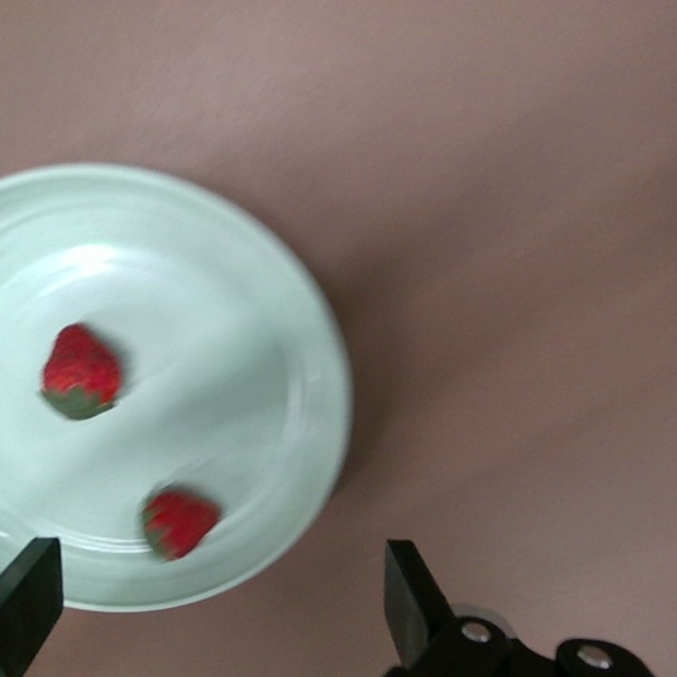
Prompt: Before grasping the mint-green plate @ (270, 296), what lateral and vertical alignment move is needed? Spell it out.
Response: One centimetre right, then eight centimetres up.

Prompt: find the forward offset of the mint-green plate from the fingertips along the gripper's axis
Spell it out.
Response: Seven centimetres.

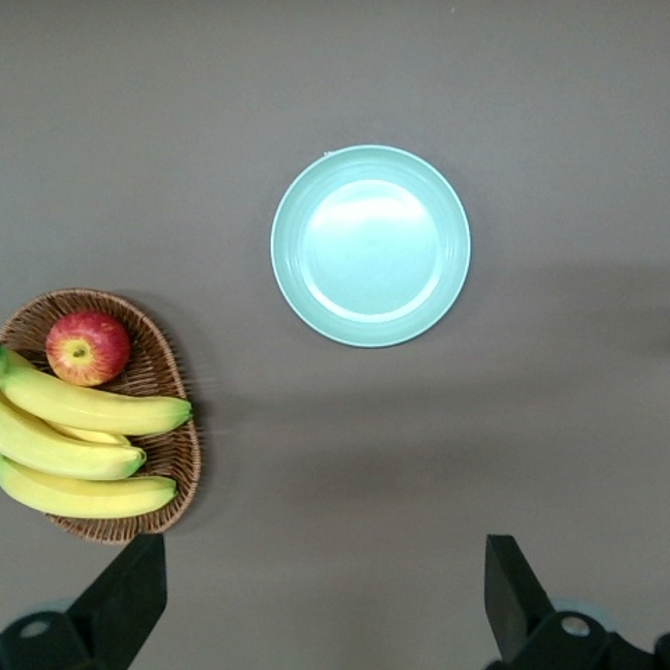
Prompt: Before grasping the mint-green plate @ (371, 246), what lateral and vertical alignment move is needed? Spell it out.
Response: Two centimetres right, then twelve centimetres up.

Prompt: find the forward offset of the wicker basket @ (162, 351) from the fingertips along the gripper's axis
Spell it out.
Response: Thirty-nine centimetres.

